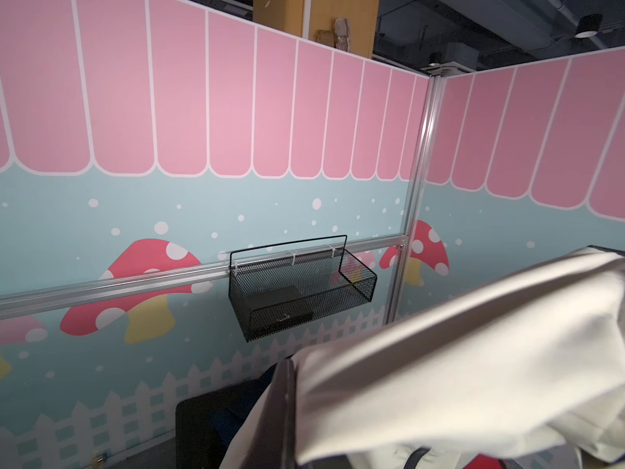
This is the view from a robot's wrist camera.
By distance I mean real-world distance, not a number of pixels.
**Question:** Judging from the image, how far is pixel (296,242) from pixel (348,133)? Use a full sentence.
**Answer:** Pixel (296,242) and pixel (348,133) sit about 13.1 in from each other.

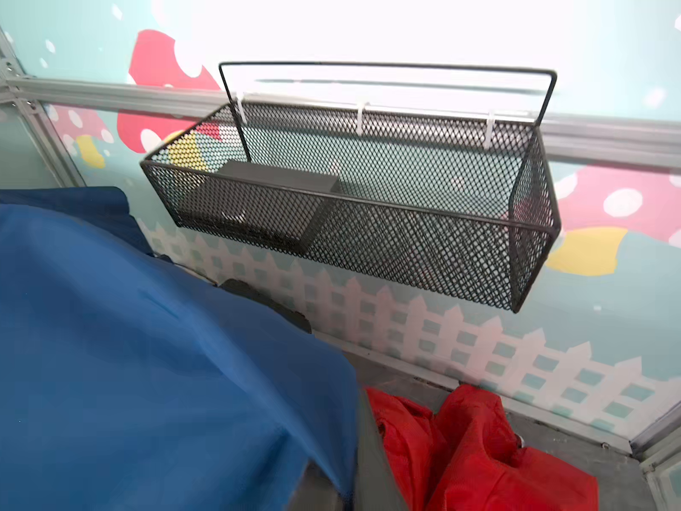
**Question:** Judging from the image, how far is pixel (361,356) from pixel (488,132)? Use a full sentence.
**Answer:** Pixel (361,356) and pixel (488,132) sit about 17.7 in from each other.

